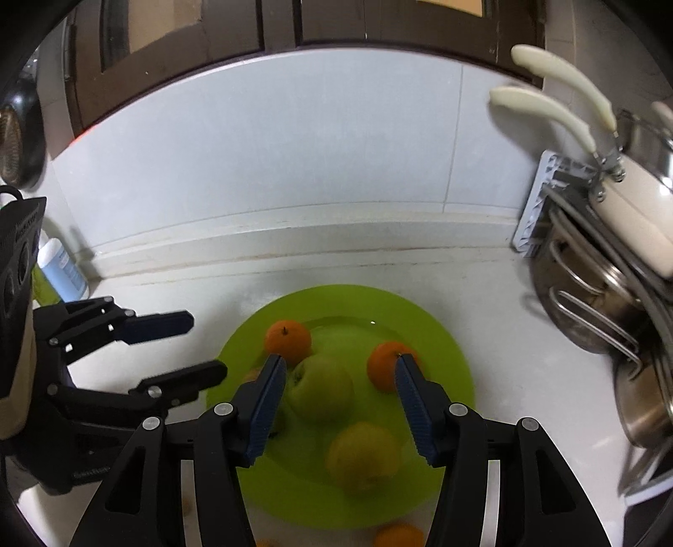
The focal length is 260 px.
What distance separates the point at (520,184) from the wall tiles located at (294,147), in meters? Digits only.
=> 0.301
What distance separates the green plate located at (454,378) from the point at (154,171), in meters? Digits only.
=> 0.396
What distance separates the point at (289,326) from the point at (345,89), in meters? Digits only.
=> 0.233
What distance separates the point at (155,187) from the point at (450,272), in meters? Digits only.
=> 0.396
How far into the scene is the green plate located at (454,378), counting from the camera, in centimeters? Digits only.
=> 19.2
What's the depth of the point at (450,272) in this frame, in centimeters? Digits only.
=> 30.4
